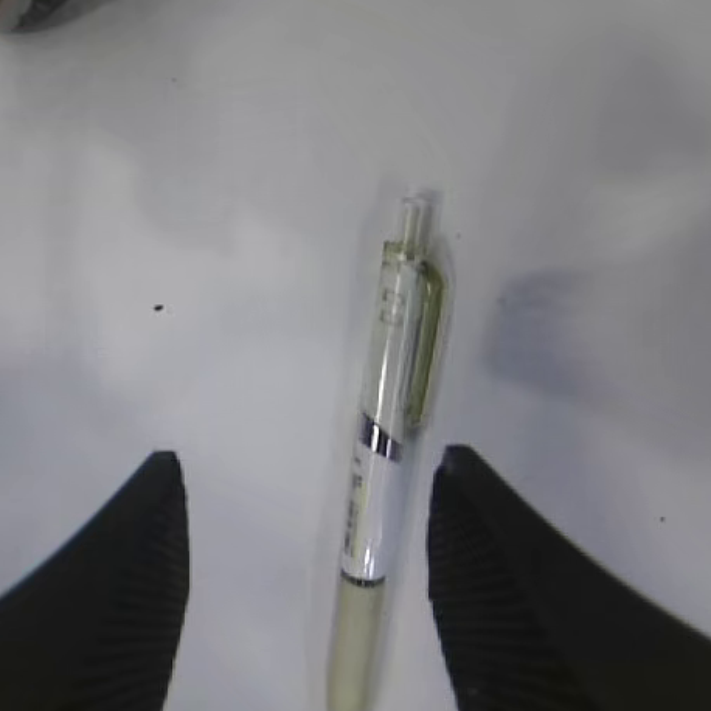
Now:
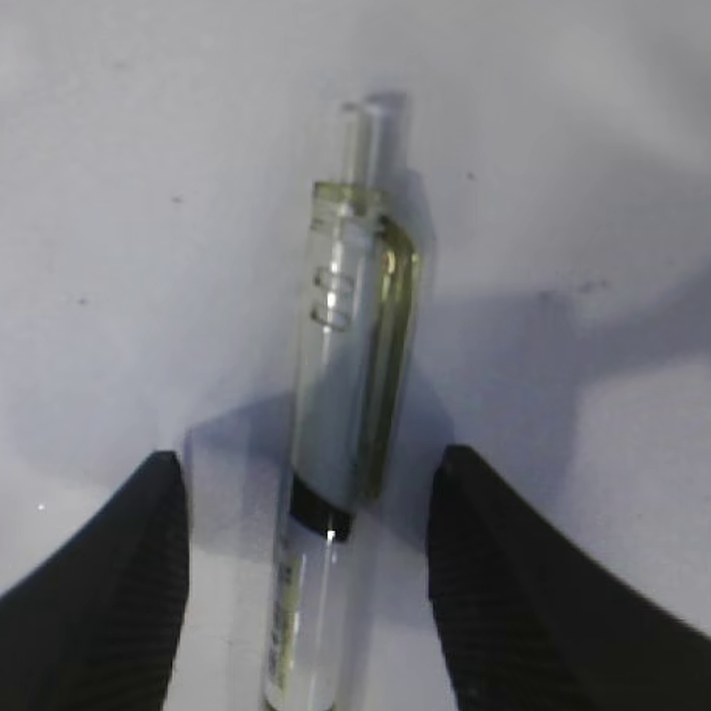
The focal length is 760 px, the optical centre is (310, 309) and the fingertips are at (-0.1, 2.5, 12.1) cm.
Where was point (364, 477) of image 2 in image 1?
[409, 421]
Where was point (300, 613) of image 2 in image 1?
[366, 506]
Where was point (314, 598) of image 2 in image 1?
[375, 498]
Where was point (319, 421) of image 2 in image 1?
[382, 381]
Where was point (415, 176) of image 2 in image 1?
[443, 239]
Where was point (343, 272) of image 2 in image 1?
[400, 293]
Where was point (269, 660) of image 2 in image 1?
[344, 541]
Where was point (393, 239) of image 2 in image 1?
[430, 275]
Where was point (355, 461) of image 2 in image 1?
[404, 410]
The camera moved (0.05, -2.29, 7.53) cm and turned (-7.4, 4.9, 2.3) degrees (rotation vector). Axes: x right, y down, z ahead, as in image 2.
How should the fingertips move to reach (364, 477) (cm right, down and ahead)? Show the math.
In image 1: (409, 421)
Lens distortion: small
With the camera's turn undone = (409, 421) rotated by (7.4, -4.9, -2.3) degrees = (345, 319)
Disparity in y = 319 - 477 = -158 px
Pixels from centre = 319 - 309 = 10 px
Depth = (focal length * move down - pixels from centre * move ahead) / disparity = (760 * (-2.29) - 10 * 7.53) / (-158) = (-1740.4 - 75.3) / (-158) = -1815.7 / (-158) = 11.5 cm
Right of the camera = (x - centre x) * depth / focal length = (364 - 310) * 11.5 / 760 = 0.8 cm
Down from the camera = (y - centre y) * depth / focal length = (477 - 309) * 11.5 / 760 = 2.5 cm
From the fingertips = (right, down, depth) - fingertips = (0.8, 2.5, 11.5) - (-0.1, 2.5, 12.1) = (0.9, 0.0, -0.6) cm
Between the fingers? yes
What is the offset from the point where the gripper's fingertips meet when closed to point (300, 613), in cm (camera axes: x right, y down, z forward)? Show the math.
In image 1: (366, 506)
Lens distortion: small
With the camera's turn undone = (366, 506) rotated by (7.4, -4.9, -2.3) degrees = (306, 403)
Disparity in y = 403 - 613 = -210 px
Pixels from centre = 403 - 309 = 94 px
Depth = (focal length * move down - pixels from centre * move ahead) / disparity = (760 * (-2.29) - 94 * 7.53) / (-210) = (-1740.4 - 707.82) / (-210) = -2448.22 / (-210) = 11.7 cm
Right of the camera = (x - centre x) * depth / focal length = (300 - 310) * 11.7 / 760 = -0.2 cm
Down from the camera = (y - centre y) * depth / focal length = (613 - 309) * 11.7 / 760 = 4.7 cm
From the fingertips = (right, down, depth) - fingertips = (-0.2, 4.7, 11.7) - (-0.1, 2.5, 12.1) = (-0.1, 2.2, -0.4) cm
Between the fingers? maybe
